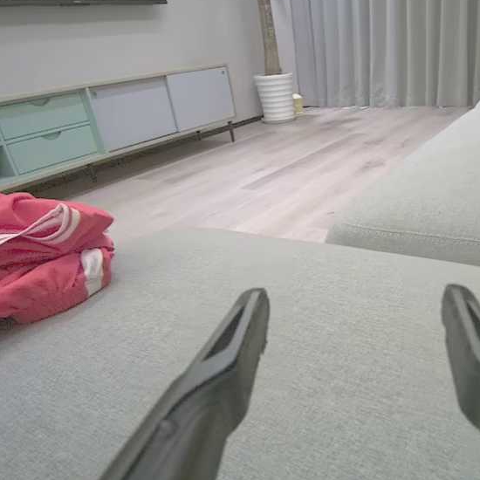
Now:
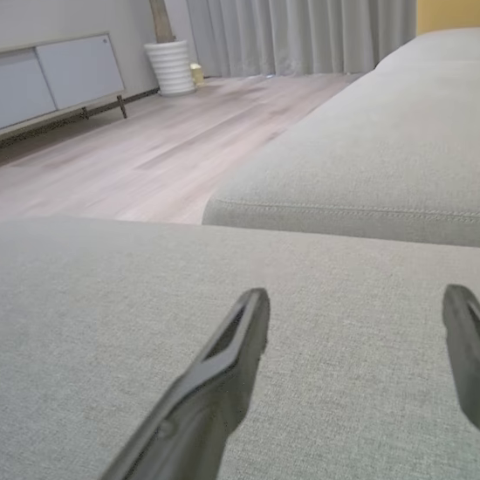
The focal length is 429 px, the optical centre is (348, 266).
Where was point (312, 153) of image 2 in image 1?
[431, 185]
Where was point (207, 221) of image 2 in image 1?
[332, 241]
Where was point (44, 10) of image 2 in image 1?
[174, 44]
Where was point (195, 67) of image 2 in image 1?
[296, 97]
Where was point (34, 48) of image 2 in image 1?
[165, 76]
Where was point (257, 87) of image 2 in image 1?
[353, 118]
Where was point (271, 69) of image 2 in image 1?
[366, 101]
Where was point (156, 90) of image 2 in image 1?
[260, 117]
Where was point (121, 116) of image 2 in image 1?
[230, 139]
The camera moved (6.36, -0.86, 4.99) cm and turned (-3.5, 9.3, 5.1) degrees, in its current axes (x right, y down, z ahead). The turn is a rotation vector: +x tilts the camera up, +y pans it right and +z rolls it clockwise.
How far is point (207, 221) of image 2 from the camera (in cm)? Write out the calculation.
In image 1: (332, 241)
Lens distortion: small
With the camera's turn undone = (332, 241) rotated by (3.5, -9.3, -5.1) degrees = (258, 219)
Parallax in x = 258 - 207 = 51 px
Pixels from centre = 258 - 348 = -90 px
Depth = (focal length * move right - pixels from centre * move ahead) / parallax = (429 * 6.36 - (-90) * 4.99) / 51 = (2728.44 - (-449.1)) / 51 = 3177.54 / 51 = 62.3 cm
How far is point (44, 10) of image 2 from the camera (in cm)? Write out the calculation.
In image 1: (174, 44)
Lens distortion: too large to triangulate
Estimated depth: about 246.4 cm
